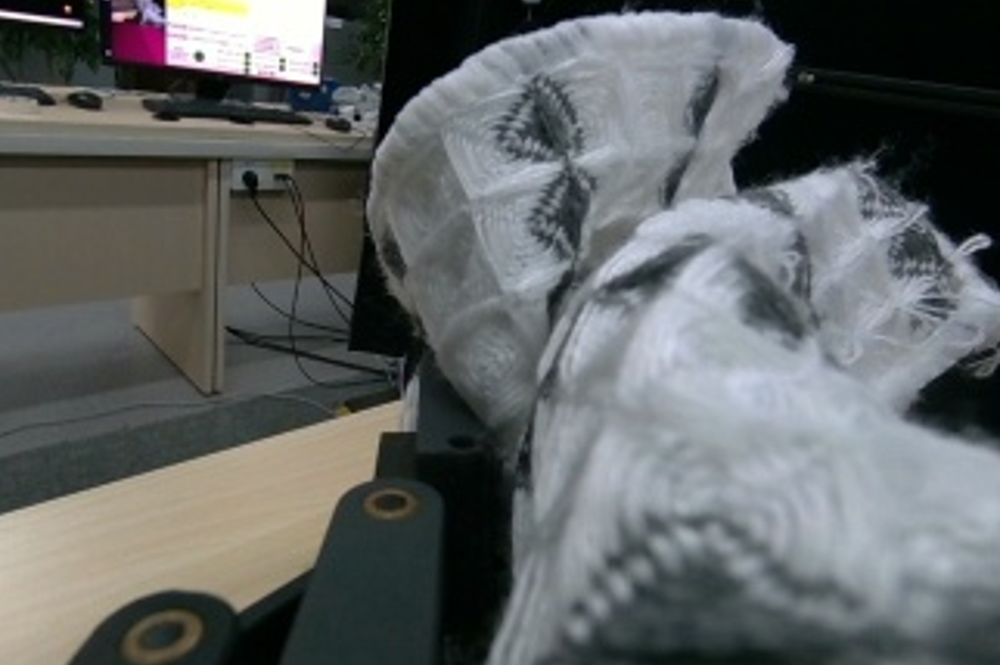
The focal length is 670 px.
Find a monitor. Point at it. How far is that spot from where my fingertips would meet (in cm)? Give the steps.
Where the fingertips would meet: at (511, 387), depth ≈ 11.2 cm
Monitor: at (218, 29), depth ≈ 181.7 cm
Ahead = object depth - fingertip depth = 181.7 - 11.2 = 170.5 cm
Right of the fingertips ≈ -63.0 cm
Down from the fingertips ≈ -87.0 cm
Total distance = sqrt(ahead^2 + right^2 + down^2) = sqrt(170.5^2 + (-63.0)^2 + (-87.0)^2) = 201.5 cm
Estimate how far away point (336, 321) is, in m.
2.086
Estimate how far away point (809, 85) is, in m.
1.118
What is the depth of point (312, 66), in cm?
198.6
